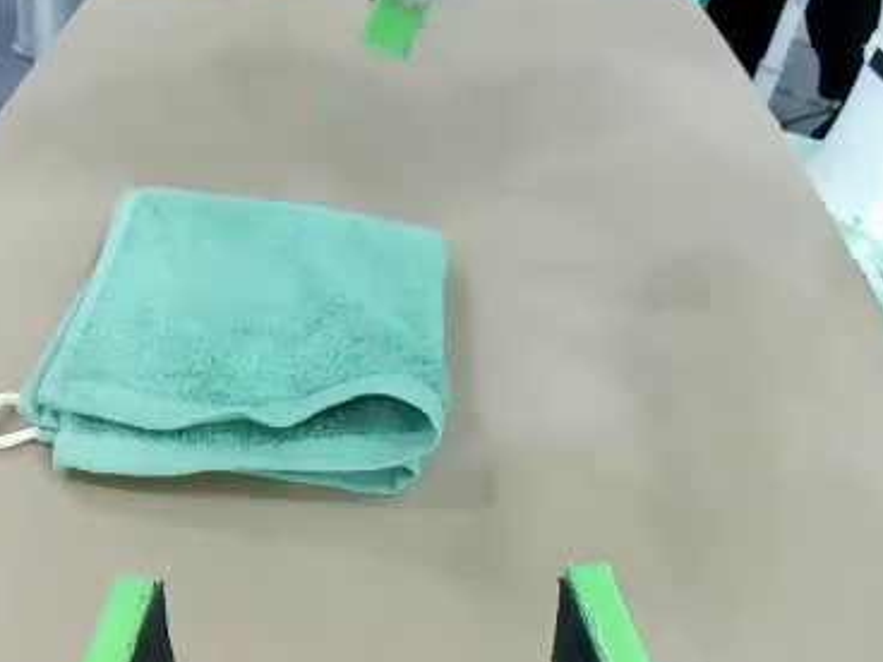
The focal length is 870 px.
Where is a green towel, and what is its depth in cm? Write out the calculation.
Position in the image: (255, 336)
Edge pixels: (61, 326), (442, 353)
Span in pixels = sqrt((442 - 61)^2 + (353 - 326)^2) = 382 px
True span: about 18.5 cm
Depth = focal length * true span / span in pixels = 870 * 18.5 / 382 = 42.1 cm
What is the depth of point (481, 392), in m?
0.414
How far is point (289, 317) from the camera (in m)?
0.428
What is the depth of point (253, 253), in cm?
45.8
